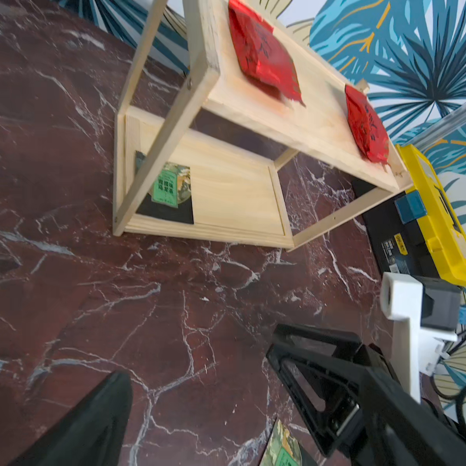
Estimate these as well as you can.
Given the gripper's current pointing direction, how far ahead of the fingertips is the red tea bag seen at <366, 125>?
About 26.7 cm.
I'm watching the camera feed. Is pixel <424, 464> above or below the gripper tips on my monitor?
Below.
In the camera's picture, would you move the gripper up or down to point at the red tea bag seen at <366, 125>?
Up.
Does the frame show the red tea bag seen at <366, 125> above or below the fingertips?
Above.
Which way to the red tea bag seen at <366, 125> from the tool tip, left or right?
Right.
